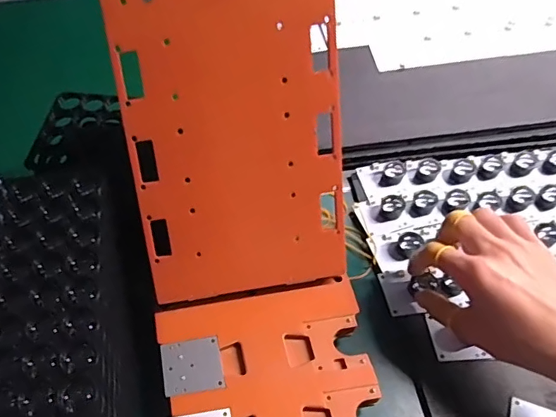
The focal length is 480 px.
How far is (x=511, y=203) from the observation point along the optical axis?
1.700 ft

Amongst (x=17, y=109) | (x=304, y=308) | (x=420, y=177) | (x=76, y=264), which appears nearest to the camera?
(x=76, y=264)

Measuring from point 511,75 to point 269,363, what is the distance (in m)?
0.429

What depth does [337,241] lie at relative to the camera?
40.8 centimetres

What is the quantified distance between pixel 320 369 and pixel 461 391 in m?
0.119

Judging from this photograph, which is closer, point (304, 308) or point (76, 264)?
point (76, 264)

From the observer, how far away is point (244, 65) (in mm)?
365

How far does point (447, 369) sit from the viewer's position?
16.21 inches

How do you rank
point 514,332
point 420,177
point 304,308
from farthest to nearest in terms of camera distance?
point 420,177 → point 304,308 → point 514,332

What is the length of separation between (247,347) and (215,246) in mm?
87

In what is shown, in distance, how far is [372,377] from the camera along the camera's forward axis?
0.373 metres

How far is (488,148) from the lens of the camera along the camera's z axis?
0.558 metres

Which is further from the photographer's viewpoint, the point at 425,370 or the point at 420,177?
the point at 420,177

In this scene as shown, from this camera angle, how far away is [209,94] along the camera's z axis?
364 millimetres

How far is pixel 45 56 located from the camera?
0.747m

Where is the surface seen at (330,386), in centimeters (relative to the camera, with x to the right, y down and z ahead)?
(3.8, 13.9, 36.7)

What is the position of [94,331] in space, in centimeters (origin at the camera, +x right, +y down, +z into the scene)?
(-12.0, 8.1, 29.2)

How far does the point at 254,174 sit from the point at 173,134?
0.069 meters

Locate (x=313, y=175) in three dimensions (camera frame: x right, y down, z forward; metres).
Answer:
(0.024, -0.022, 0.392)

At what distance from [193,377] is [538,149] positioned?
0.430m

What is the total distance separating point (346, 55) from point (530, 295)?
345 mm

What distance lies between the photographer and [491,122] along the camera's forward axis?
1.848 feet

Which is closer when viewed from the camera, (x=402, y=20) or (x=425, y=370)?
(x=425, y=370)
